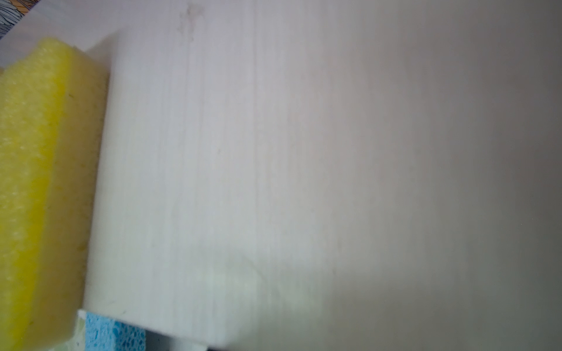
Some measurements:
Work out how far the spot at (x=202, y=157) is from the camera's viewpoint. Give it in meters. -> 0.072 m
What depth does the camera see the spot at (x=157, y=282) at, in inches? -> 2.9 in
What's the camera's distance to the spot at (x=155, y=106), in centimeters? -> 8.6 cm
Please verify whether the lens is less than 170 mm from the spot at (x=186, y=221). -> Yes
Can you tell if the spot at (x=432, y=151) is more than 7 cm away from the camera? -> No
